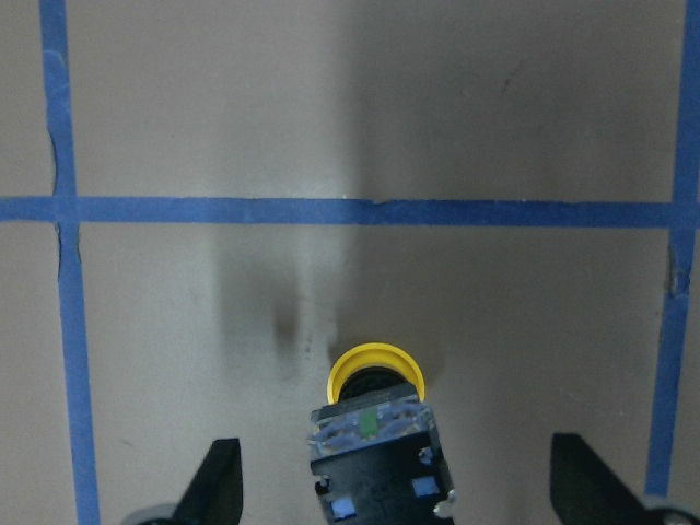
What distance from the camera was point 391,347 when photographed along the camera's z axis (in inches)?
8.14

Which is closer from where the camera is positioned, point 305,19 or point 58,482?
point 305,19

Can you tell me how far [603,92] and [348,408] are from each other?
0.497 feet

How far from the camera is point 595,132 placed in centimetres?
19.8

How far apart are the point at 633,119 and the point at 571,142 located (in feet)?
0.083

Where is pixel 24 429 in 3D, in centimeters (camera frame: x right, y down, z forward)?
(-14.2, 7.1, 21.6)

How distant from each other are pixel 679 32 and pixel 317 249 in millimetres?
161

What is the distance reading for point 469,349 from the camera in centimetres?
21.2

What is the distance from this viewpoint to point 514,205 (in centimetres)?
20.2

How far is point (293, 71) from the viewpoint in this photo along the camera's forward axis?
0.195 meters

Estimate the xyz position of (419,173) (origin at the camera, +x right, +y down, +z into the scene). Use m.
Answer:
(0.024, -0.035, 0.201)

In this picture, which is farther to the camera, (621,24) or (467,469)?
(467,469)

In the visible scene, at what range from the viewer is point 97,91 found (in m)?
0.196

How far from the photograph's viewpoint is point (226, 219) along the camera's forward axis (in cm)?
20.4

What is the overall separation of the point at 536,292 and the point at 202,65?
0.520ft

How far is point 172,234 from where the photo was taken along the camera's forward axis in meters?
0.205

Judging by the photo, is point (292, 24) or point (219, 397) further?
point (219, 397)

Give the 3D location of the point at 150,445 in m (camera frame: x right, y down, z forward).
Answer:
(-0.089, 0.078, 0.219)

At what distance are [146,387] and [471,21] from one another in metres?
0.196

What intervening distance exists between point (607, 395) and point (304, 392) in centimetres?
12.8

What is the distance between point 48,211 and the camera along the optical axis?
20.3 centimetres
